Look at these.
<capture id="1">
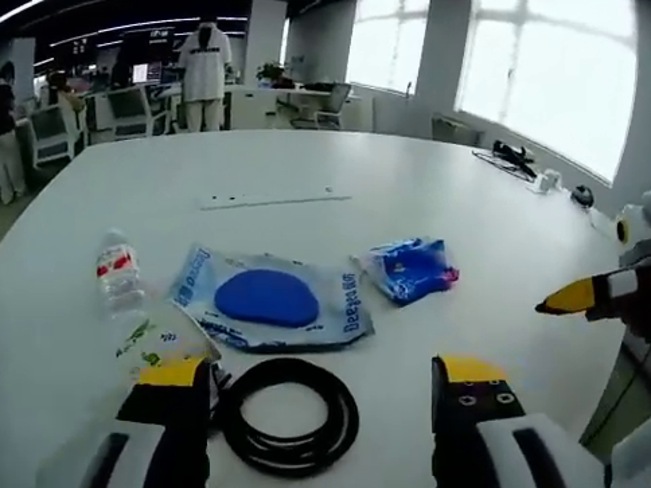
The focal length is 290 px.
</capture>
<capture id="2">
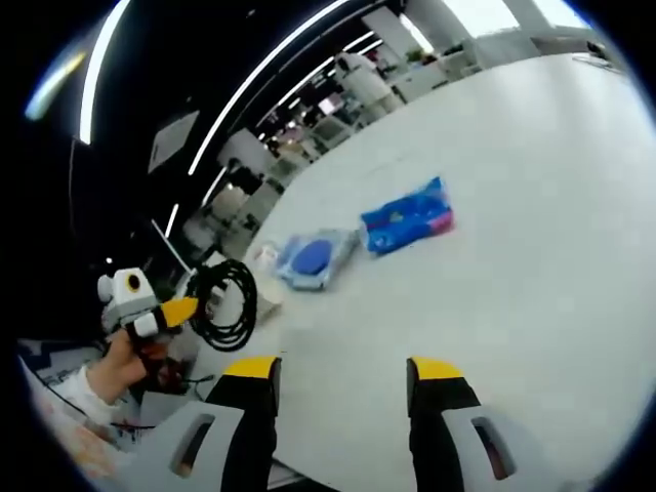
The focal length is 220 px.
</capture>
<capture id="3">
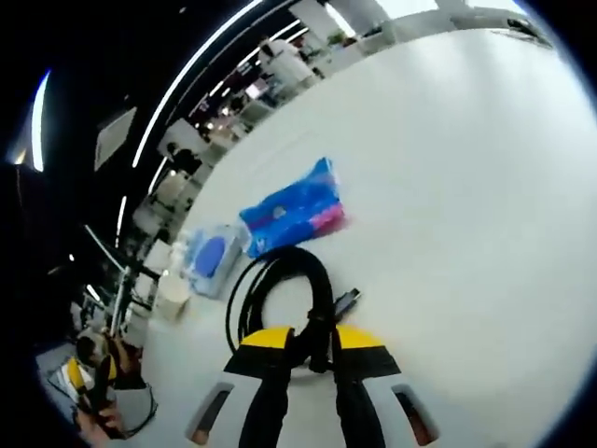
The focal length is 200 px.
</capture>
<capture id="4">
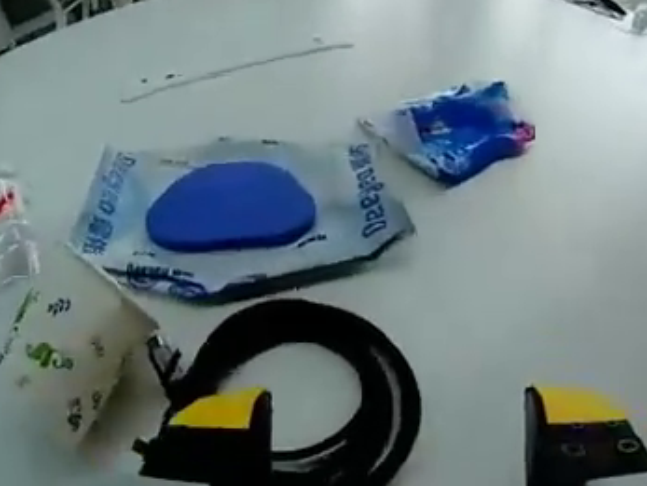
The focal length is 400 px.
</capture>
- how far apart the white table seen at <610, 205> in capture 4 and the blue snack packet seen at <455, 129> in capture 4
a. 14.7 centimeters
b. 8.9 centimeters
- a
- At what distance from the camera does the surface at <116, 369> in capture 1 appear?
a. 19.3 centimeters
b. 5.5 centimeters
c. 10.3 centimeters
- a
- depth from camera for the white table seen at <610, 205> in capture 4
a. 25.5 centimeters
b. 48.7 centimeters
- a
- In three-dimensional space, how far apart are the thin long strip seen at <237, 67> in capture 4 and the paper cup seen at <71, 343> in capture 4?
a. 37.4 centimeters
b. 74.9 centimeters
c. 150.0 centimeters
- a
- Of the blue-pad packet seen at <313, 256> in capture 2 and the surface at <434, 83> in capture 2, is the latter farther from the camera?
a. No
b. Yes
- b
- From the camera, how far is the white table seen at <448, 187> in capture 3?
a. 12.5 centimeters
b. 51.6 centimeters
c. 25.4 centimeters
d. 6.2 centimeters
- a
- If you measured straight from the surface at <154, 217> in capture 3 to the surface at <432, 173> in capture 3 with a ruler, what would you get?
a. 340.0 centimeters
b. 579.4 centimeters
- b
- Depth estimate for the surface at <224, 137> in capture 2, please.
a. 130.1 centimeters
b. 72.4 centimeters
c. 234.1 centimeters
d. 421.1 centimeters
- d
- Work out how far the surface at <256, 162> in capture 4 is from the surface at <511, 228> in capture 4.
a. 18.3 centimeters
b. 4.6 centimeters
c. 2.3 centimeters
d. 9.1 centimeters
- a
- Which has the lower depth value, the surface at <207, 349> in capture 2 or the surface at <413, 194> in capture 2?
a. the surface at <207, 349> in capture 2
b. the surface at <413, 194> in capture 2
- b
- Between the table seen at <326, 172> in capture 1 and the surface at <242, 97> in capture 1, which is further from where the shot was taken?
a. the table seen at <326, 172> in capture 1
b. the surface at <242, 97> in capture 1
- b
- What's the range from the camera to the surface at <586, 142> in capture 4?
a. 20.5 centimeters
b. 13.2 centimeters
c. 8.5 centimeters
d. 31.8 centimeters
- d
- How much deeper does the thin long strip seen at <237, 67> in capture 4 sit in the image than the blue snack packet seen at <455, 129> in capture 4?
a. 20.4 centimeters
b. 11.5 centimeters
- b
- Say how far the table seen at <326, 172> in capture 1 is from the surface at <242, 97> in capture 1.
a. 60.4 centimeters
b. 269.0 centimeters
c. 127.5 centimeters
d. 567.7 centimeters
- b
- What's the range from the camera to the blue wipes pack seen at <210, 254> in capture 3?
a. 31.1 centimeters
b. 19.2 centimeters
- a
